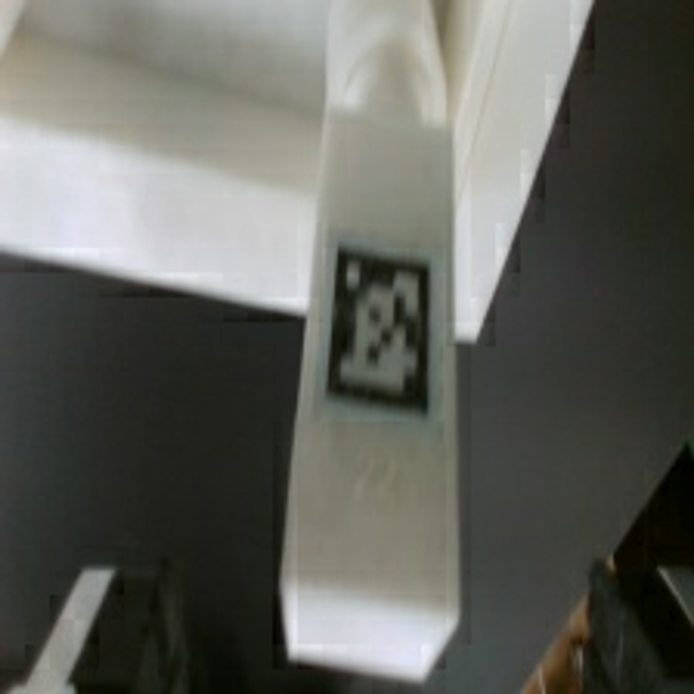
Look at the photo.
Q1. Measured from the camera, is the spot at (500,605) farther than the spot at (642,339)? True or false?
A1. True

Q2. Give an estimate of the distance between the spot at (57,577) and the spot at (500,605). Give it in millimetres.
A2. Roughly 278 millimetres

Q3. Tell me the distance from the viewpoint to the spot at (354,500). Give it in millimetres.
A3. Roughly 89 millimetres

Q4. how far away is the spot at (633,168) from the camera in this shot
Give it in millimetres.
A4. Roughly 183 millimetres

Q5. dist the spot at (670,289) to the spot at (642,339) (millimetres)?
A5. Roughly 18 millimetres

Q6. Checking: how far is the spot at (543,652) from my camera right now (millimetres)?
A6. Roughly 367 millimetres

